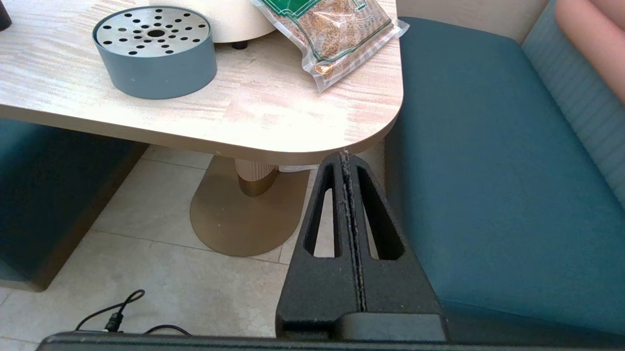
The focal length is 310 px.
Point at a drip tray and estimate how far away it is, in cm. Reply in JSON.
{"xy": [155, 48], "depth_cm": 31.6}
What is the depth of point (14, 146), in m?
0.666
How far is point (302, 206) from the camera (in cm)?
107.6
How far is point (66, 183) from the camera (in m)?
0.809
